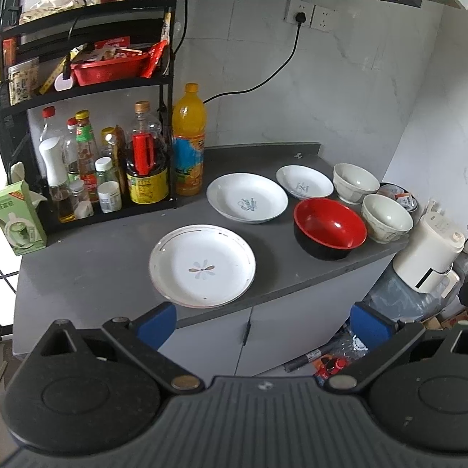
<question>Range to the juice bottle at pixel (190, 116) (centimeters)?</question>
<answer>52.4</answer>
<question>Distance from camera: which is greater, the red-rimmed black bowl at pixel (328, 229) or the white plate at pixel (202, 265)?</question>
<answer>red-rimmed black bowl</answer>
<question>If I drew a straight line from the juice bottle at pixel (190, 116) to the red-rimmed black bowl at pixel (328, 229), how long would it be (centimeters)?</question>
<answer>41.5</answer>
<question>Wider than 8 cm? I mean the white plate at pixel (202, 265).</question>
<answer>yes</answer>
<question>So how far away from us is the cream bowl at pixel (384, 213) in this picture (centimeters)?</question>
<answer>71.5</answer>
